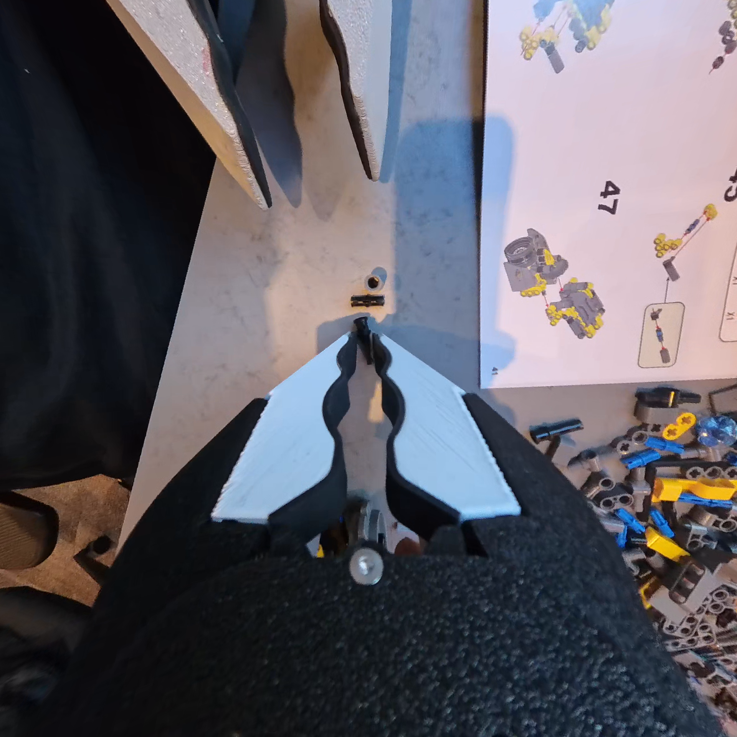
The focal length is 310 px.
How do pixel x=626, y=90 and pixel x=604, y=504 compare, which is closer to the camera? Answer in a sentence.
It's pixel x=626, y=90.

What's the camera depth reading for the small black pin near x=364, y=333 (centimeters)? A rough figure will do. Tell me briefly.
15cm, roughly.

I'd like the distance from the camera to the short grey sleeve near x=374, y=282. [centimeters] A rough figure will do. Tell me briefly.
About 15cm from the camera.

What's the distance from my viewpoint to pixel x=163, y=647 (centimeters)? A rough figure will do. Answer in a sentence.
I'd estimate 4cm.

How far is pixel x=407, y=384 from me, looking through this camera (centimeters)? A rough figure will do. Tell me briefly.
Depth: 10cm.

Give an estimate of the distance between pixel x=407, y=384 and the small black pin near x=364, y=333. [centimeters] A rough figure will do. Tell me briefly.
Looks like 6cm.

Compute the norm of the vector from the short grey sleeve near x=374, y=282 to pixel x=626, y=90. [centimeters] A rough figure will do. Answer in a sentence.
That's roughly 12cm.

